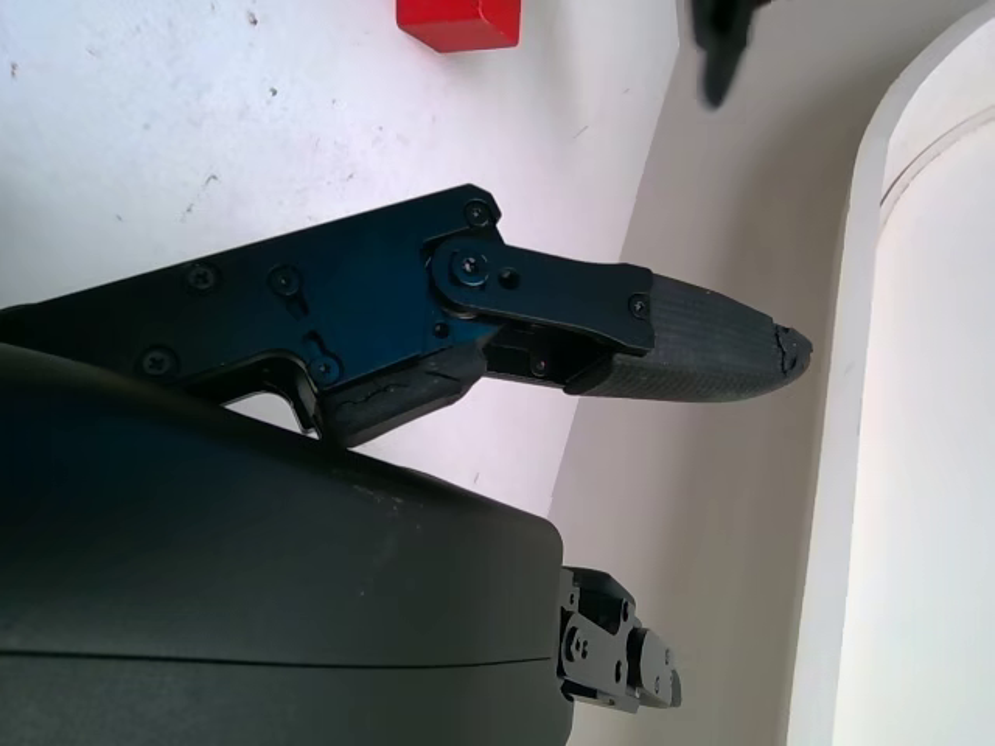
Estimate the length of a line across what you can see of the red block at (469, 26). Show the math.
Actual size ≈ 6.5 cm
Opposite edges: (398, 26), (520, 26)
Size in pixels = 520 − 398 = 122 px
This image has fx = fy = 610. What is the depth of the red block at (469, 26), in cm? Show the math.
Distance from the camera = focal length × actual size ÷ size in pixels = 610 × 6.5 ÷ 122 = 32.5 cm
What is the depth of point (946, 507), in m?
0.78
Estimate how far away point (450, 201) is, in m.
0.09
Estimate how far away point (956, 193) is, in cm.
96.6
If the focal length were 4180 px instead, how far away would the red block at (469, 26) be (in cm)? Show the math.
Distance from the camera = focal length × actual size ÷ size in pixels = 4180 × 6.5 ÷ 122 = 222.7 cm
